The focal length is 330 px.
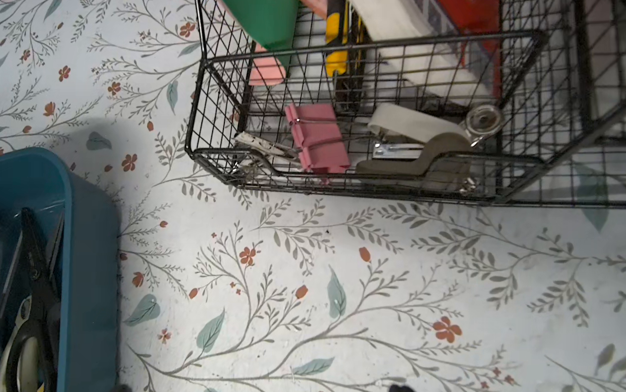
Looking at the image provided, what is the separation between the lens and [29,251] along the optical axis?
259mm

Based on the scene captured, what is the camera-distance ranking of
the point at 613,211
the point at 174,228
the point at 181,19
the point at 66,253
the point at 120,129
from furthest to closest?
1. the point at 181,19
2. the point at 120,129
3. the point at 174,228
4. the point at 613,211
5. the point at 66,253

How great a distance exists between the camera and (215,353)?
0.755ft

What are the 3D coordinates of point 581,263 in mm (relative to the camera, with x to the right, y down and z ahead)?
(156, 38, 219)

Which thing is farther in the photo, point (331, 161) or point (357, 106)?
point (357, 106)

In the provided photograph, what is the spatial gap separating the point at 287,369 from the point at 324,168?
130 millimetres

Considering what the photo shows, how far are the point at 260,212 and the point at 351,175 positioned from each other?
0.08 m

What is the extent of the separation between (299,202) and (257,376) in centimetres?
12.0

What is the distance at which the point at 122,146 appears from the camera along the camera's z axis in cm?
29.2

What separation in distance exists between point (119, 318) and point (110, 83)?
21.5 centimetres

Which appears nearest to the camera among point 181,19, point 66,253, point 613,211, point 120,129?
point 66,253

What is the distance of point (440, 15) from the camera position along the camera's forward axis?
0.596 ft

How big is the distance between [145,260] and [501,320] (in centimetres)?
25.8

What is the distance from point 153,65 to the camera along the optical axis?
1.018ft

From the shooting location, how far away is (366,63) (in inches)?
10.51

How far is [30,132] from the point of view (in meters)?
0.31

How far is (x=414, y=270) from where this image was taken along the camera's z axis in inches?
9.04

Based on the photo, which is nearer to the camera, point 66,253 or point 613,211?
point 66,253

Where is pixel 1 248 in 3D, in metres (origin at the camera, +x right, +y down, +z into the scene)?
(-0.300, 0.047, 0.276)

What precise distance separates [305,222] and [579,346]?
0.17 m

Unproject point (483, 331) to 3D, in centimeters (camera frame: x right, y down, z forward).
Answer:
(10.2, 7.8, 21.5)

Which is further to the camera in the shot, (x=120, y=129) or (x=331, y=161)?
(x=120, y=129)

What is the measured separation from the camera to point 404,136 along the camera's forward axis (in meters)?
0.23
